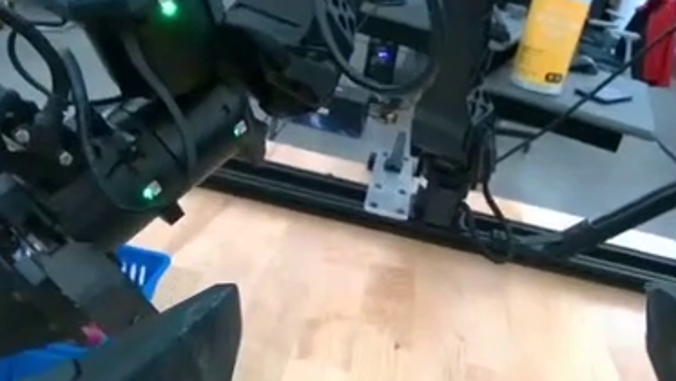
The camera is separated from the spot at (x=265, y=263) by five hundred fifty-six millimetres.
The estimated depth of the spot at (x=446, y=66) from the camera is five hundred sixty millimetres.
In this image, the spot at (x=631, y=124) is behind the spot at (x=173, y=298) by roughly five hundred ninety-one millimetres.
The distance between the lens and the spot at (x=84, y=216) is two hundred seventy-one millimetres.
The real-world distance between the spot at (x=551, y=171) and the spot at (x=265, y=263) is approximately three thousand sixty-four millimetres.
